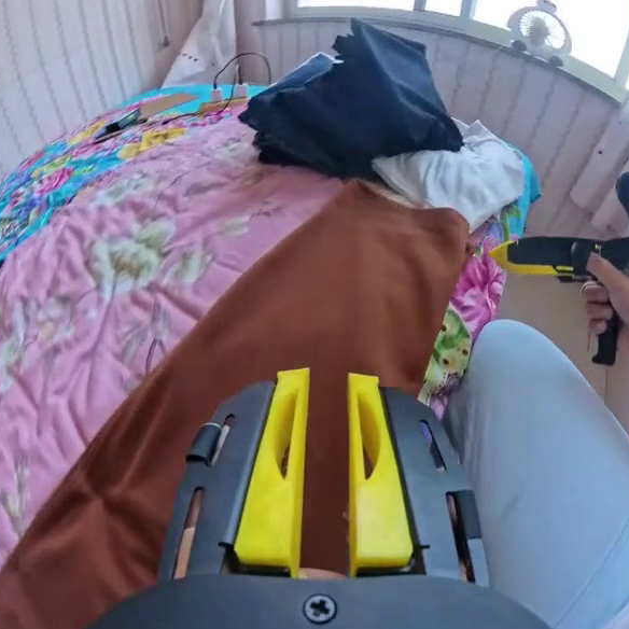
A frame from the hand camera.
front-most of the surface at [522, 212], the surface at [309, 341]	The surface at [309, 341].
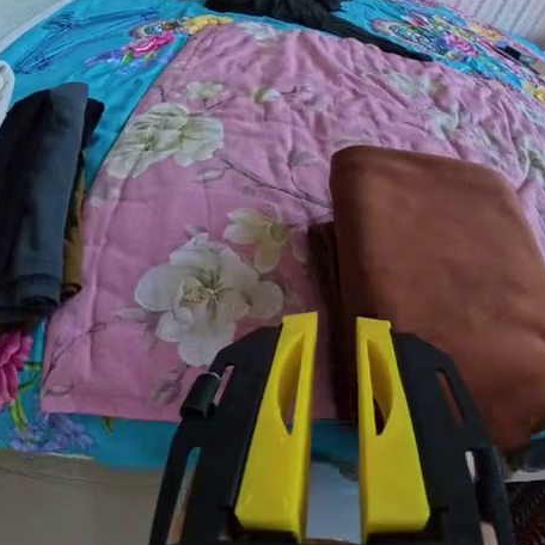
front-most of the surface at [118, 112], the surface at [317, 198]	The surface at [317, 198].
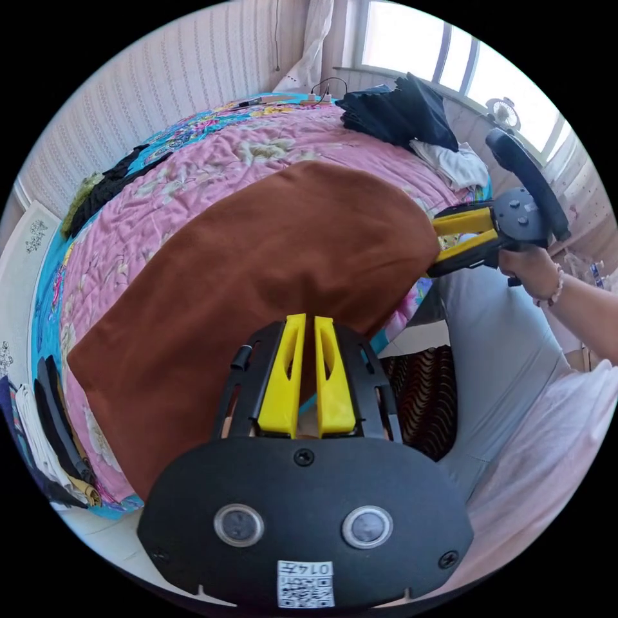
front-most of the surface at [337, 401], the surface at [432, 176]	The surface at [337, 401].
